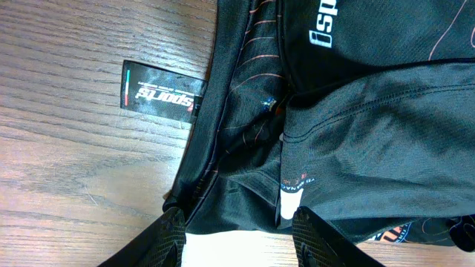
### Say how the jaws should travel, in their own frame, to arrive at the black label near 160,92.
1.8 inches left, 1.2 inches up and 2.7 inches forward

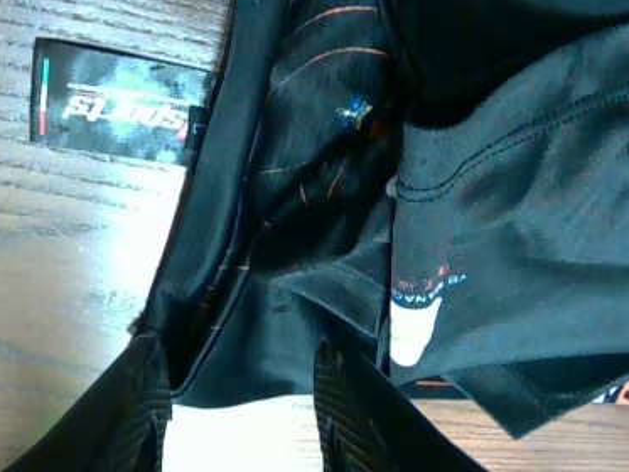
### Say how the jaws should travel, in their own frame, to arrive at the black label near 122,103.
1.2 inches left, 0.9 inches up and 2.8 inches forward

